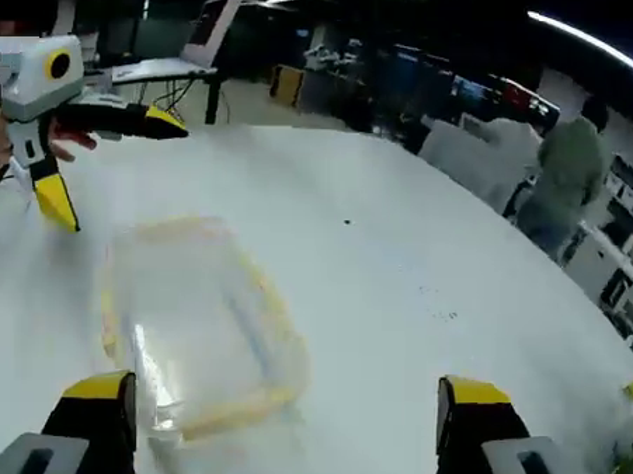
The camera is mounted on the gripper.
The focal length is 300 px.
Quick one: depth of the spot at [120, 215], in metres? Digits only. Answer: 0.334
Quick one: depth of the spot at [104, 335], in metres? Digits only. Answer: 0.199
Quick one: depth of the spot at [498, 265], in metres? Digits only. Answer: 0.516
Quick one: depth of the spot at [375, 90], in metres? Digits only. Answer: 4.801
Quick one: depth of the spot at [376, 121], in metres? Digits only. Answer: 4.930
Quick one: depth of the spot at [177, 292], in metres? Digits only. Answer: 0.267
